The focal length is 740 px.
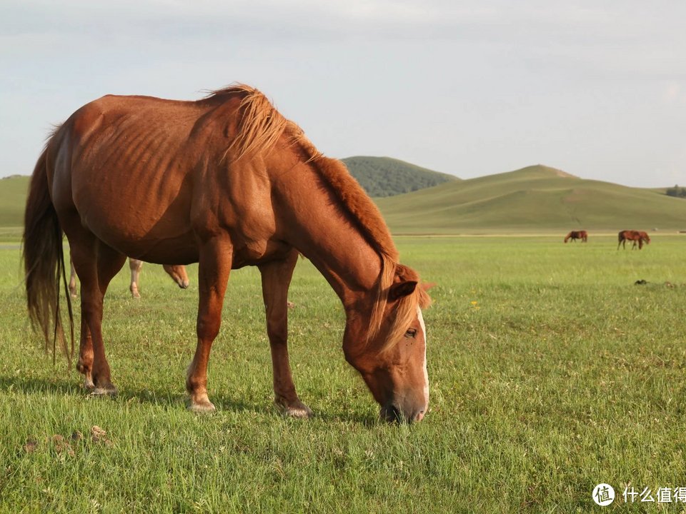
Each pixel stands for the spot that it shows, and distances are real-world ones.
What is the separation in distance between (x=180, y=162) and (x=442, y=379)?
11.4 ft

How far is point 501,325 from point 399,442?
695 cm

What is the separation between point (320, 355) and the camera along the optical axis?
355 inches

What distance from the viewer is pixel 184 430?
5271mm

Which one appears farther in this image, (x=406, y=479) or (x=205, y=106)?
(x=205, y=106)

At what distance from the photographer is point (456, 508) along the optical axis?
415 centimetres

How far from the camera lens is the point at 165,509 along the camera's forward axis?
3927 millimetres

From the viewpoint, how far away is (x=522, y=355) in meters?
9.20

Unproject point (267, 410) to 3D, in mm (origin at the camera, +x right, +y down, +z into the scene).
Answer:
(-648, 1316, 6344)

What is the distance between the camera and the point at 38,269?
7737 millimetres

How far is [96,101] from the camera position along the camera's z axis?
757 centimetres

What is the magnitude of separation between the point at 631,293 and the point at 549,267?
10.9 meters

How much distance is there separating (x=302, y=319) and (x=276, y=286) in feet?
19.5

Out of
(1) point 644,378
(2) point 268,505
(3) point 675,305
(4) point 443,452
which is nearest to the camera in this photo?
(2) point 268,505

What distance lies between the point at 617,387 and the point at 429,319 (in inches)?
204

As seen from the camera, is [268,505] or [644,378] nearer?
[268,505]

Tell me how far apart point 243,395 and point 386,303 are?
204 cm

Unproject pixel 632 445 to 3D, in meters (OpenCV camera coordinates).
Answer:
(2.06, 1.34, 5.30)

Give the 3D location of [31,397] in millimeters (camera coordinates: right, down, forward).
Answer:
(-2612, 1179, 6159)

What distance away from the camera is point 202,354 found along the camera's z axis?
20.7 feet

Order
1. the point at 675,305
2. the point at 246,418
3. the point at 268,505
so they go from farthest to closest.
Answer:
1. the point at 675,305
2. the point at 246,418
3. the point at 268,505

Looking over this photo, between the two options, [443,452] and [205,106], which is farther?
[205,106]

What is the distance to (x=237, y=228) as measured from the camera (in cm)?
606
